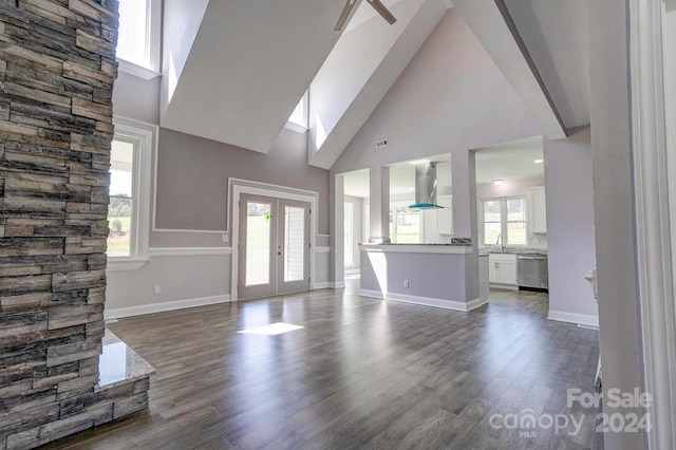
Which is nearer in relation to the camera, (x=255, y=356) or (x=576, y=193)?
(x=255, y=356)

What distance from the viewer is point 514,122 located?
4.57m

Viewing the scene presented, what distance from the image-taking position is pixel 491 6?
197cm

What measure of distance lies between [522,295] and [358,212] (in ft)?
19.9

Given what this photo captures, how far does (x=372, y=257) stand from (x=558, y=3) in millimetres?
4421

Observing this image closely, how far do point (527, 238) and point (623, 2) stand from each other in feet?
25.3

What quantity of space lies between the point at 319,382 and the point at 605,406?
71.6 inches

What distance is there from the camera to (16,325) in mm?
1532

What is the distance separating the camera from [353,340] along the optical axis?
3289 millimetres

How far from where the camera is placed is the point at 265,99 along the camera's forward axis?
16.2ft

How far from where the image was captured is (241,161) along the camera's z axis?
18.2 ft

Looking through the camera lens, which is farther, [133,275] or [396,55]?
[396,55]

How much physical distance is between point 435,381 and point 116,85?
198 inches

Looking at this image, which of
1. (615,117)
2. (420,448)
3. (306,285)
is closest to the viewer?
(615,117)

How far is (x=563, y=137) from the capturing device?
13.6 ft

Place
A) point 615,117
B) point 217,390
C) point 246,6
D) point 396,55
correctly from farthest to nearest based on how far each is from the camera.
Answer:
point 396,55 > point 246,6 > point 217,390 > point 615,117

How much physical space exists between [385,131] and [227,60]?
9.98 ft

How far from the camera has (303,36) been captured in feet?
14.2

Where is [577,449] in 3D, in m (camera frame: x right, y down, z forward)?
(1.21, 1.13, 1.60)

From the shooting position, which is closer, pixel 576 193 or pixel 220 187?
pixel 576 193

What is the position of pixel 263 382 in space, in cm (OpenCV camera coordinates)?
(-54, 114, 229)

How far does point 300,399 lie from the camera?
6.73 ft

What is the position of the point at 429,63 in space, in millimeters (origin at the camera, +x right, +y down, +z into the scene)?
(1591, -2806, 5504)
